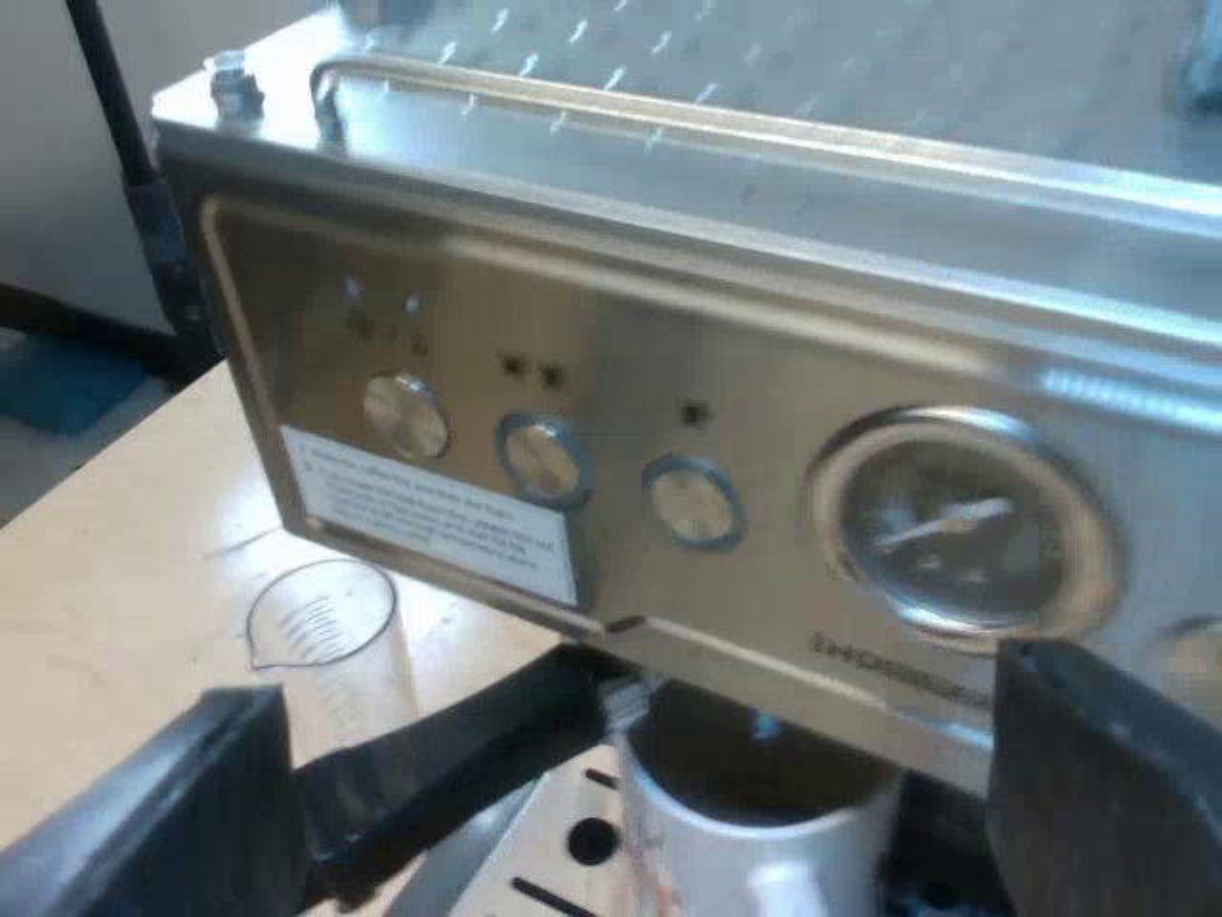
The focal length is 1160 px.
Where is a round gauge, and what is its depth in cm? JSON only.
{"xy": [955, 526], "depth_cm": 18.0}
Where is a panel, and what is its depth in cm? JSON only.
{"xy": [667, 442], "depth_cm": 19.4}
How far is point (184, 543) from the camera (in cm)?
60.2
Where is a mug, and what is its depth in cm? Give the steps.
Position in the image: (755, 853)
Edge pixels: (623, 799), (898, 799)
Size in pixels = 898 - 623 = 275 px
Actual size ~ 7.2 cm
Depth = focal length * actual size / size in pixels = 1160 * 7.2 / 275 = 30.4 cm
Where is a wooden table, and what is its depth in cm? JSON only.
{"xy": [115, 612], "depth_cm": 56.8}
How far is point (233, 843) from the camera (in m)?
0.09
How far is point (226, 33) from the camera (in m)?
1.42
